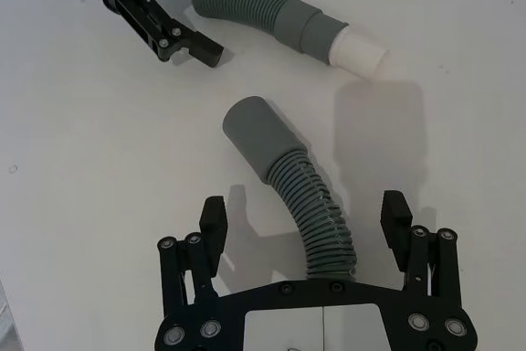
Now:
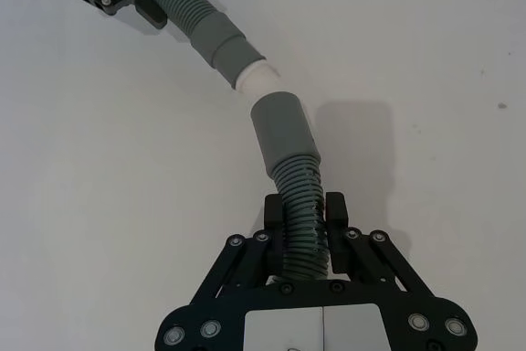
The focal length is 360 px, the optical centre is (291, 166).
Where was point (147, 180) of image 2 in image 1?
[162, 154]
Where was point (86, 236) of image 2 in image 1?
[107, 216]
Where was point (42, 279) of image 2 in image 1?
[68, 262]
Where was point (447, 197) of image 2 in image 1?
[484, 136]
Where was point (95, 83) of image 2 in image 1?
[101, 64]
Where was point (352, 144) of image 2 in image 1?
[374, 93]
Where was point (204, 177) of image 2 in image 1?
[220, 144]
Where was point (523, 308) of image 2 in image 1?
out of view
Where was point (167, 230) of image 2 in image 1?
[187, 202]
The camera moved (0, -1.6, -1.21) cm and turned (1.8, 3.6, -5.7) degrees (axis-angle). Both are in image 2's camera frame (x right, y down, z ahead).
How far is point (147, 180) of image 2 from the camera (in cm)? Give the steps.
Match in image 1: (162, 154)
Lens distortion: small
Without the rotation = (162, 154) rotated by (-1.8, -3.6, 5.7) degrees = (137, 151)
Parallax in y = 151 − 180 = -29 px
Pixels from centre = 151 − 166 = -15 px
Depth = (focal length × move down − pixels from centre × move ahead) / parallax = (360 × (-1.6) − (-15) × (-1.21)) / (-29) = (-576 − 18.15) / (-29) = -594.15 / (-29) = 20.5 cm
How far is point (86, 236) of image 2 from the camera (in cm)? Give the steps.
Match in image 1: (107, 216)
Lens distortion: small
Without the rotation = (107, 216) rotated by (-1.8, -3.6, 5.7) degrees = (72, 209)
Parallax in y = 209 − 236 = -27 px
Pixels from centre = 209 − 166 = 43 px
Depth = (focal length × move down − pixels from centre × move ahead) / parallax = (360 × (-1.6) − 43 × (-1.21)) / (-27) = (-576 − (-52.03)) / (-27) = -523.97 / (-27) = 19.4 cm
